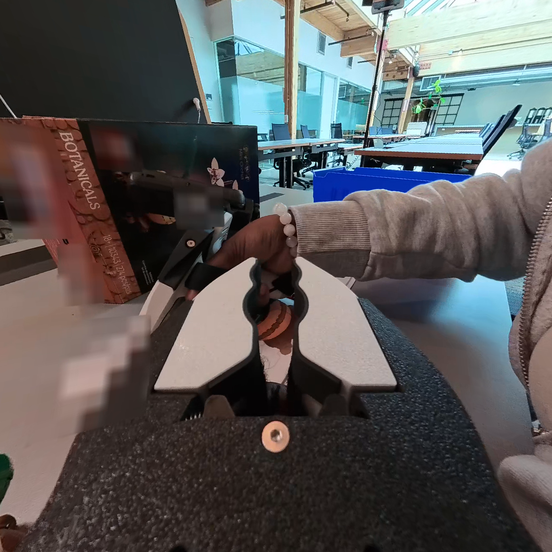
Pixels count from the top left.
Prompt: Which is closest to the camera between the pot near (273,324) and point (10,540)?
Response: Pretty sure it's point (10,540).

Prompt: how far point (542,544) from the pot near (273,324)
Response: They're about 0.203m apart.

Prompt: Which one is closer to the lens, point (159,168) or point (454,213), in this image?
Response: The nearer one is point (454,213).

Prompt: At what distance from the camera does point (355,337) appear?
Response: It's about 0.078m away.

